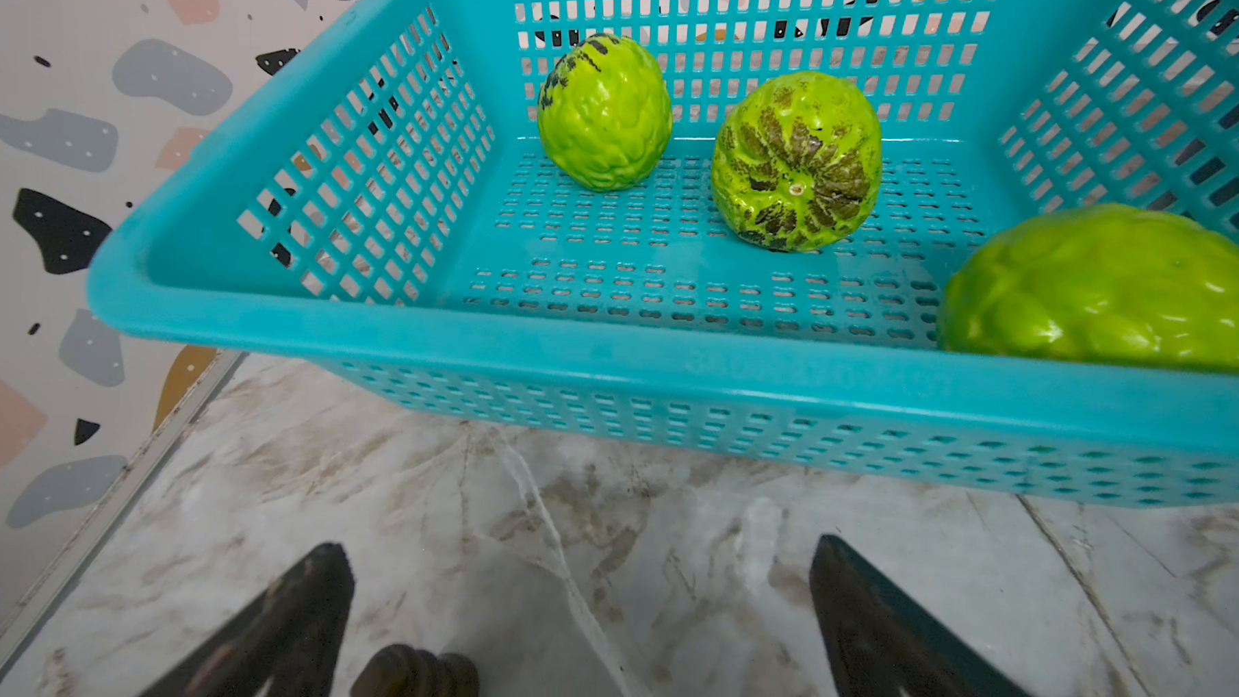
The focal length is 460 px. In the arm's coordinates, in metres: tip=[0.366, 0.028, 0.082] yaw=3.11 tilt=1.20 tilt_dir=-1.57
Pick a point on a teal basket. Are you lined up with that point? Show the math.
Teal basket: at (501, 353)
Where the gripper would land, going straight down: (603, 628)
Gap right in the picture ≈ -0.013 m
Gap up in the picture ≈ 0.027 m
Picture right, in the arm's axes = (cos(yaw), sin(yaw)) = (cos(3.11), sin(3.11)) = (-1.000, 0.032)
Picture up, in the arm's axes = (-sin(yaw), cos(yaw)) = (-0.032, -1.000)
Move = gap right · picture right + gap up · picture up = -0.013 · (-1.000, 0.032) + 0.027 · (-0.032, -1.000) = (0.012, -0.027) m
New position = tip + move = (0.366, 0.028) + (0.012, -0.027) = (0.378, 0.001) m
Length of the move = √(0.012² + (-0.027)²) = 0.030 m
Lined up (within 0.02 m)? 0.030 ≥ 0.02, so no
